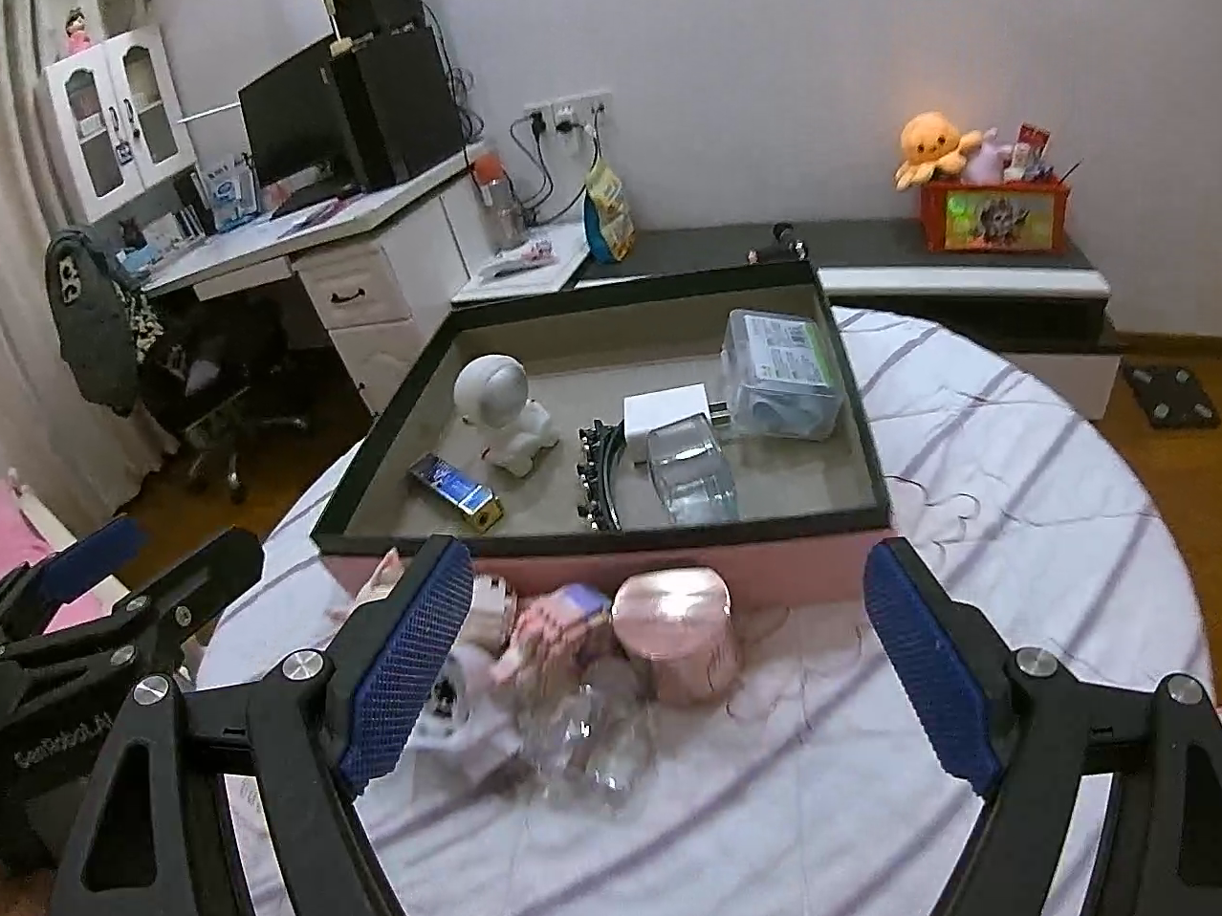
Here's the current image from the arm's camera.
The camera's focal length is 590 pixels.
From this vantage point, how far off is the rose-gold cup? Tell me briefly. 0.208 meters from the camera.
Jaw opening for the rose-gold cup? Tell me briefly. Close to 0.040 meters.
